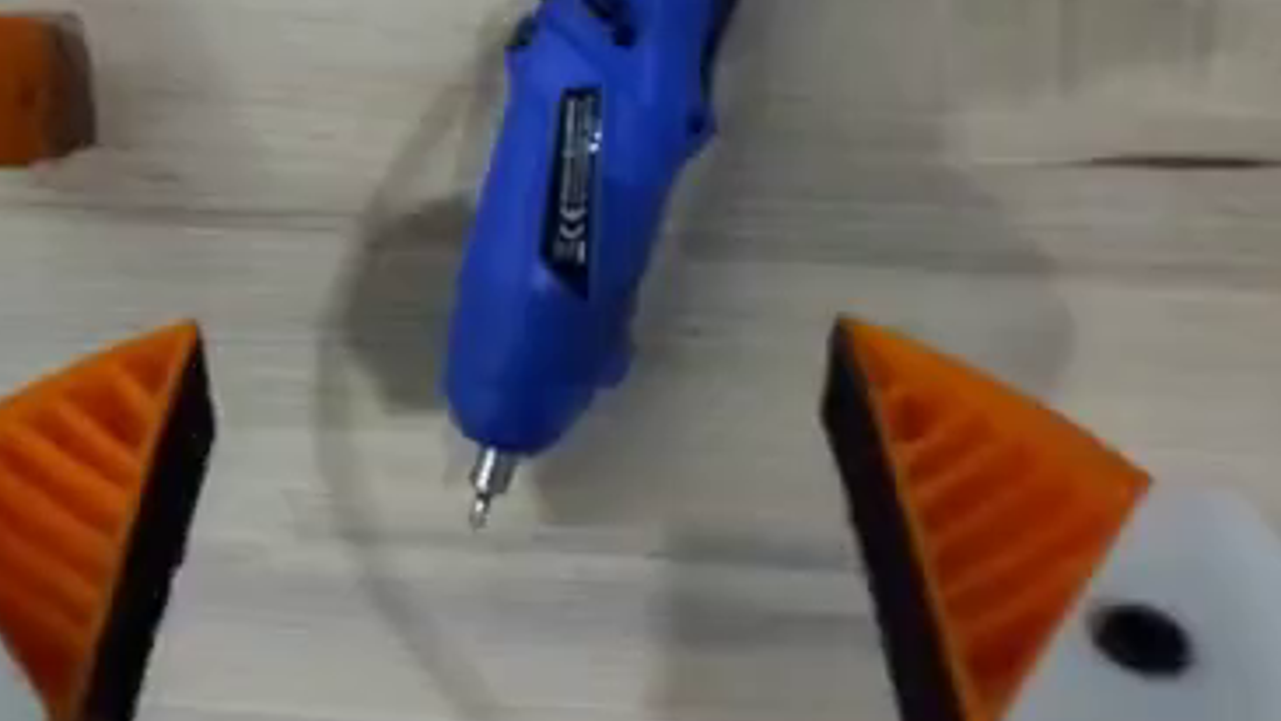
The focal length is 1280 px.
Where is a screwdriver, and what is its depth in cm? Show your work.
Location: (600, 103)
Endpoints: (504, 72), (711, 122)
Span in the image = √((711 − 504)² + (122 − 72)²) = 213 px
Physical span ≈ 5.3 cm
Depth = focal length × physical span ÷ span in the image = 1280 × 5.3 ÷ 213 = 31.8 cm
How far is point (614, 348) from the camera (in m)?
0.326
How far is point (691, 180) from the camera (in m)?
0.353
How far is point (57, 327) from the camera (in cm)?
36.9
